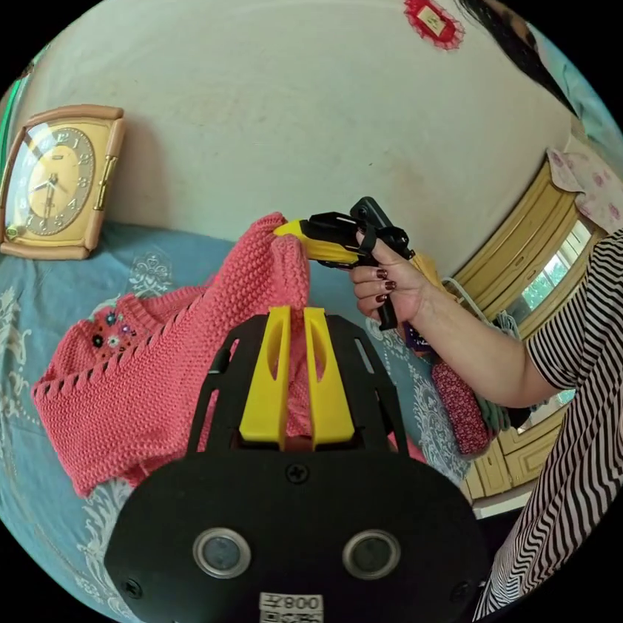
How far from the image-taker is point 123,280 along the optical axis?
39.3 centimetres

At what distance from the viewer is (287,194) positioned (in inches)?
26.53

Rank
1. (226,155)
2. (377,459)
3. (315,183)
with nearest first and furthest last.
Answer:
1. (377,459)
2. (226,155)
3. (315,183)

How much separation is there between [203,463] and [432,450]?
2.786 feet

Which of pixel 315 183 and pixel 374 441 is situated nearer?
pixel 374 441

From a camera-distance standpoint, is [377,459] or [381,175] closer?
[377,459]

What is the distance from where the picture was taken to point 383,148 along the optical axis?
2.079 feet

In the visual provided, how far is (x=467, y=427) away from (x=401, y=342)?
0.48 meters

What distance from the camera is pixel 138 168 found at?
39.2 cm

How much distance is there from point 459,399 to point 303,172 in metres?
1.06

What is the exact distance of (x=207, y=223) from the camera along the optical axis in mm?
642

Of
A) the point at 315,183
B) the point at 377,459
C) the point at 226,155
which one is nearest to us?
the point at 377,459

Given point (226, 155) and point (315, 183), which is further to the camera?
point (315, 183)

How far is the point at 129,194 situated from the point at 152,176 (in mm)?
99

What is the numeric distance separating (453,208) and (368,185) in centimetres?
68.6

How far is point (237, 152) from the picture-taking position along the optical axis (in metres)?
0.50

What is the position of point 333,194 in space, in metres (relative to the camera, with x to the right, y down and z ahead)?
(0.090, -0.454, 0.736)

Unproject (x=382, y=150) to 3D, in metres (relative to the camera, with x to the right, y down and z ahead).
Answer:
(0.282, -0.617, 0.640)

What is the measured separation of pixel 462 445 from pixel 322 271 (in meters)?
0.97

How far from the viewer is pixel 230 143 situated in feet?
1.55

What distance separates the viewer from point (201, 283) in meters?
0.53

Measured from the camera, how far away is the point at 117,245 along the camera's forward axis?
1.412 ft

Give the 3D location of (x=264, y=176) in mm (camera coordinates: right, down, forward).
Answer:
(-148, -448, 595)
